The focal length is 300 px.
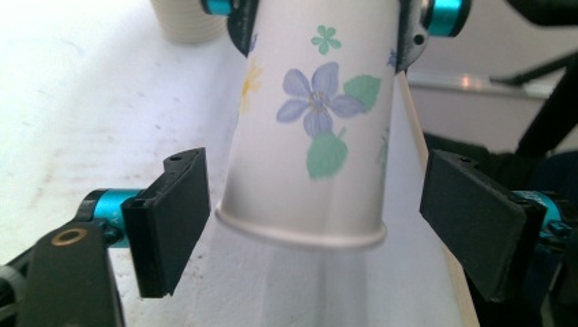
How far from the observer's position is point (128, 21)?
325mm

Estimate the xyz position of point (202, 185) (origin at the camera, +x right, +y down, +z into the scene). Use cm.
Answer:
(-3.1, 0.8, 10.5)

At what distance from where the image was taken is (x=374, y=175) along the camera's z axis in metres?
0.11

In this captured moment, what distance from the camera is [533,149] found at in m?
0.40

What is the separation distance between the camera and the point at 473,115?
2.999ft

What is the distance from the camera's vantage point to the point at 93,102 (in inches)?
9.81

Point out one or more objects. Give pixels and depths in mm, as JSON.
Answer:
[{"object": "cup", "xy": [314, 136], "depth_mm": 103}]

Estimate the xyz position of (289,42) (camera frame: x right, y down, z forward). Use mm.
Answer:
(0, -43, 105)

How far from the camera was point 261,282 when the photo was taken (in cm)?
16.4

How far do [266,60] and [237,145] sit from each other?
1.31 inches

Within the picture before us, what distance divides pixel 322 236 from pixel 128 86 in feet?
0.79

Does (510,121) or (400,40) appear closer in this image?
(400,40)

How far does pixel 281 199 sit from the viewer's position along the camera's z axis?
0.10m

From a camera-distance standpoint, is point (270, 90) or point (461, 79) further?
point (461, 79)

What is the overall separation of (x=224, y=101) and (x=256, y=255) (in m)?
0.14

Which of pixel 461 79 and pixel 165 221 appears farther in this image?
pixel 461 79

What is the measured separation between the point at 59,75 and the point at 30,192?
0.424 ft

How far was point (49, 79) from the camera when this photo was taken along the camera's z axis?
266 millimetres
